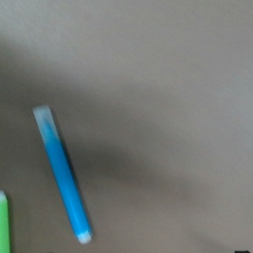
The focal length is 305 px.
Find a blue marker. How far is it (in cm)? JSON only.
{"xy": [63, 173], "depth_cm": 27.5}
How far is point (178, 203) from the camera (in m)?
0.29
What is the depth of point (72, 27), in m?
0.27
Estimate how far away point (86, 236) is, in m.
0.28
